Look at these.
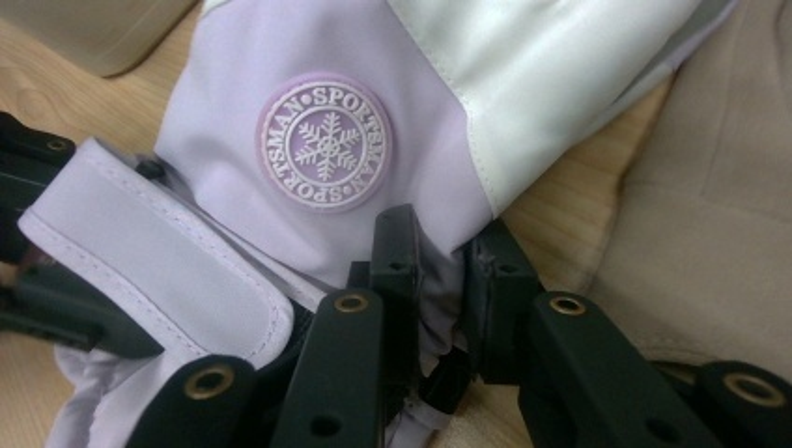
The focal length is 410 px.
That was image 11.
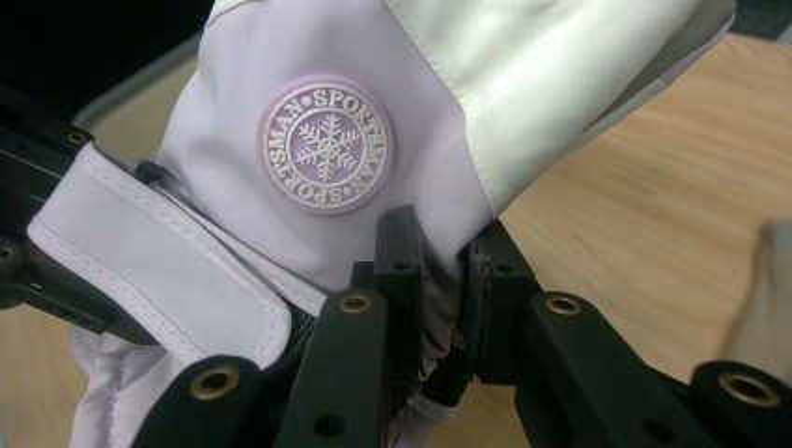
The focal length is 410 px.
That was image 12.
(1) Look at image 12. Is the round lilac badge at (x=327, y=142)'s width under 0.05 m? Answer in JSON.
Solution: {"answer": true}
